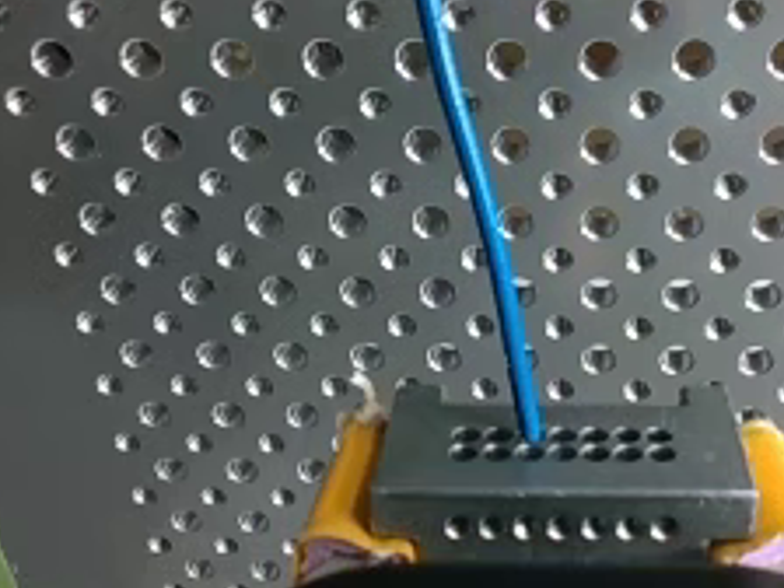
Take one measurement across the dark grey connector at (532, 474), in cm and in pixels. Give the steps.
Physical span ≈ 4.1 cm
Endpoints: (372, 474), (750, 474)
Apparent span = 750 − 372 = 378 px
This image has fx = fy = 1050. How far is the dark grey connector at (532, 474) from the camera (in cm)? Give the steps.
Depth = focal length × physical span ÷ apparent span = 1050 × 4.1 ÷ 378 = 11.4 cm
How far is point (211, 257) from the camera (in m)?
0.26
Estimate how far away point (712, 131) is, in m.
0.23
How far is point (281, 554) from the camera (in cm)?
31.5
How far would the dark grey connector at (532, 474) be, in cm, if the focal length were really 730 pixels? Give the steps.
Depth = focal length × physical span ÷ apparent span = 730 × 4.1 ÷ 378 = 7.9 cm
